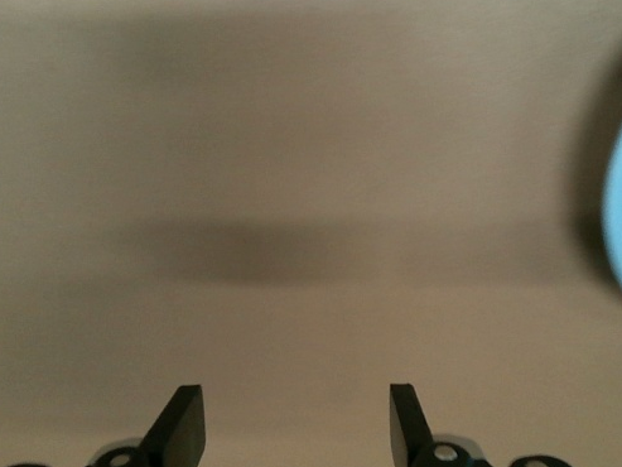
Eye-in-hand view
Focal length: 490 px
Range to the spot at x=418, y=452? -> Approximately 116 millimetres.
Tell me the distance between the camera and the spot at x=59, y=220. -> Approximately 267 millimetres.
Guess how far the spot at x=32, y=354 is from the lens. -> Approximately 312 millimetres.
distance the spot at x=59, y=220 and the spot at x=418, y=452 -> Approximately 229 millimetres.
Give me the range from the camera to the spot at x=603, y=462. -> Approximately 316 millimetres.
